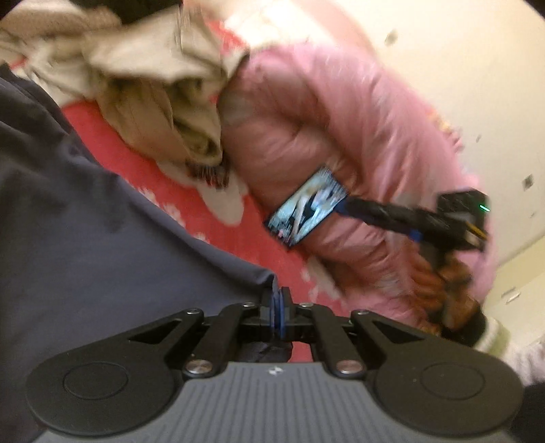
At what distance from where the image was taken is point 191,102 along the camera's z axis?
11.57 inches

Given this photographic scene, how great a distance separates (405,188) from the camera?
1.194 ft

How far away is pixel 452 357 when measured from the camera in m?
0.055

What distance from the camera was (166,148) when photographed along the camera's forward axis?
0.958ft

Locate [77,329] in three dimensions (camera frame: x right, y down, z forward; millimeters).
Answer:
(-147, 70, 137)

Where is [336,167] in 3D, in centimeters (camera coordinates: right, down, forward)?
(10.6, -11.9, 42.1)

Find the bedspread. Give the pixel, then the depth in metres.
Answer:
(142,170), 0.289 metres

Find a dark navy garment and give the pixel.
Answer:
(85, 218)

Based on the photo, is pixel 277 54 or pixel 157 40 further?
pixel 277 54

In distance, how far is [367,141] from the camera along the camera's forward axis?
0.371 meters

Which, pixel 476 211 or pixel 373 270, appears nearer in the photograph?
pixel 476 211

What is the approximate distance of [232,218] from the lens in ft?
1.242

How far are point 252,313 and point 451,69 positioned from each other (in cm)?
143.5

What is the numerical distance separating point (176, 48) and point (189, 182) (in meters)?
0.195

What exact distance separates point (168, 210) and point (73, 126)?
179 millimetres

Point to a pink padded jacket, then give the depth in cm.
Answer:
(340, 136), 39.5 cm

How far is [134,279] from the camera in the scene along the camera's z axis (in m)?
0.188

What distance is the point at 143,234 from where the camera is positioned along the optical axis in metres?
0.209

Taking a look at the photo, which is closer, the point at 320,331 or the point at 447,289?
the point at 320,331

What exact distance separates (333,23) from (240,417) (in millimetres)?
1422
